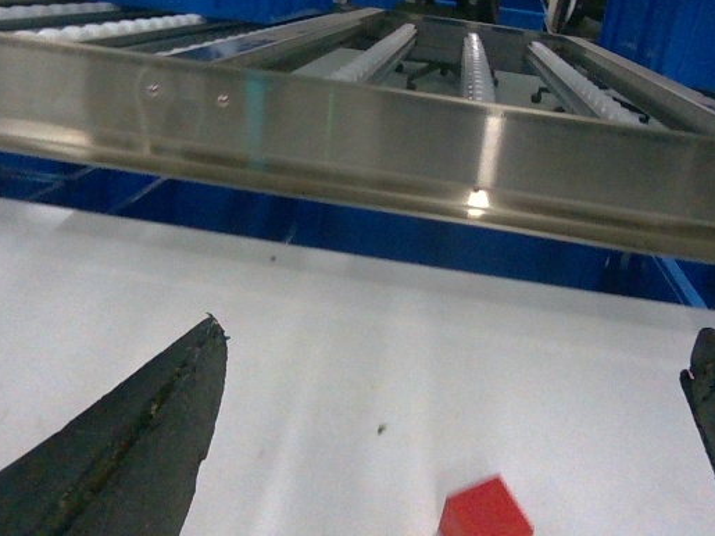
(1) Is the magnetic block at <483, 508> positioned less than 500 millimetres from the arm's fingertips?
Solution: yep
